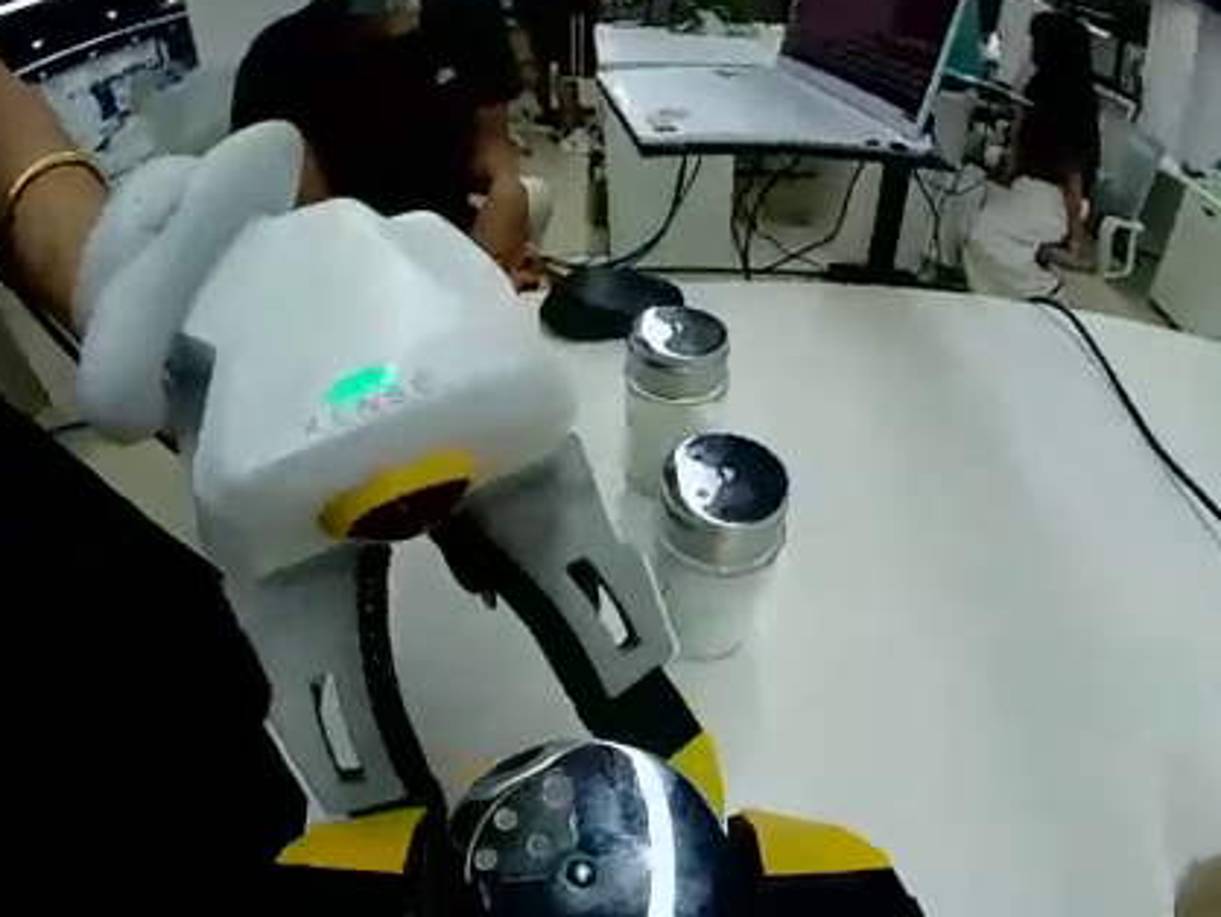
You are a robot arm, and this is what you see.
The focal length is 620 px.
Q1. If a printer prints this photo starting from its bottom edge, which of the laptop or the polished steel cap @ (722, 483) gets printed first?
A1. the polished steel cap

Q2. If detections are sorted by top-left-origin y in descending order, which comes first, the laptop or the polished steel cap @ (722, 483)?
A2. the polished steel cap

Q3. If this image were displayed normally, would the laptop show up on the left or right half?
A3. right

